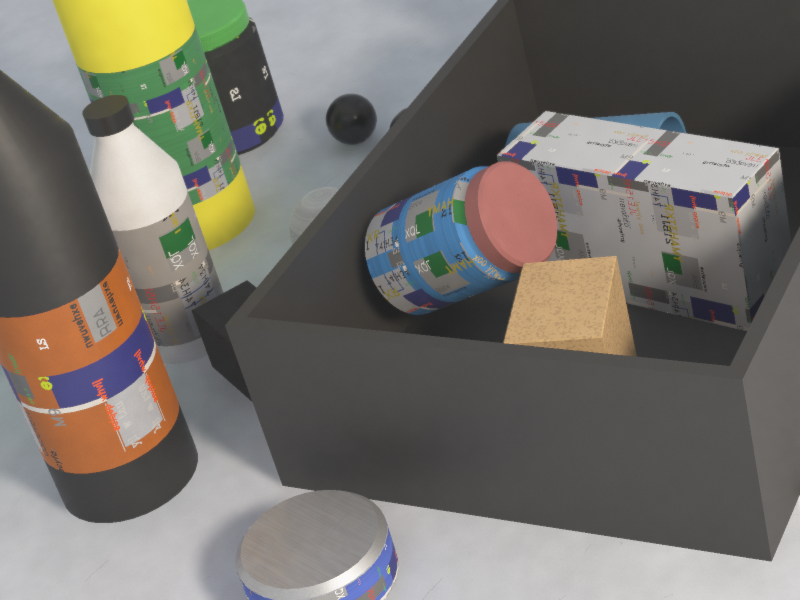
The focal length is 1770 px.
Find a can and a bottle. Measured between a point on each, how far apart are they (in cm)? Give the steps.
Can: at (318, 550), depth ≈ 94.7 cm
Bottle: at (152, 227), depth ≈ 113.1 cm
Gap in the image plane ≈ 21.3 cm
Depth gap = 113.1 − 94.7 = 18.4 cm
Distance = √(gap in the image plane² + depth gap²) = √(21.3² + 18.4²) = 28.1 cm
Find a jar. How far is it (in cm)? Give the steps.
Location: (460, 237)
Edge pixels: (373, 278), (550, 199)
Span in the image = √((550 − 373)² + (278 − 199)²) = 194 px
Real span ≈ 11.8 cm
Distance = focal length × real span ÷ span in the image = 1770 × 11.8 ÷ 194 = 107.7 cm
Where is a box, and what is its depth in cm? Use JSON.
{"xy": [664, 211], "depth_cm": 105.2}
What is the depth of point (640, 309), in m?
1.112
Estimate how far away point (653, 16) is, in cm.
121.2
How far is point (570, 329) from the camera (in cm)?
96.2
